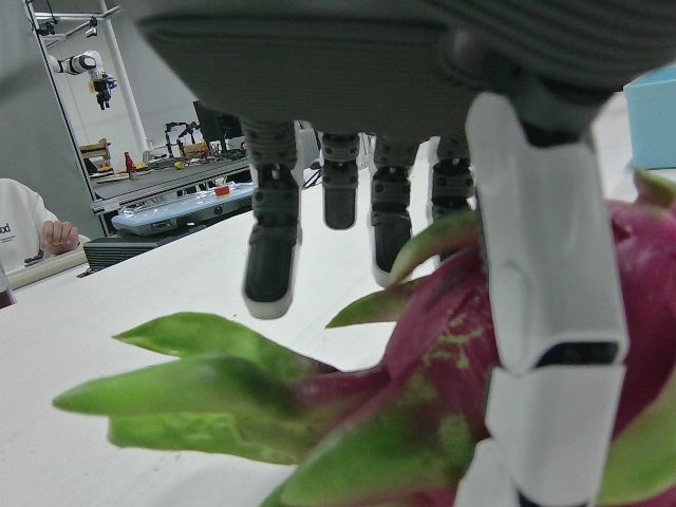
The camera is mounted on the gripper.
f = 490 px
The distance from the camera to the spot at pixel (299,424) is six inches.
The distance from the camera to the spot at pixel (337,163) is eight inches.
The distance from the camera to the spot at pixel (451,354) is five inches.
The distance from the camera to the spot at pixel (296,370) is seven inches.
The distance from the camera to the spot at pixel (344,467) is five inches.
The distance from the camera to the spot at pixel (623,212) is five inches.
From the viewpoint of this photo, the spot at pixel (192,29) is three inches away.
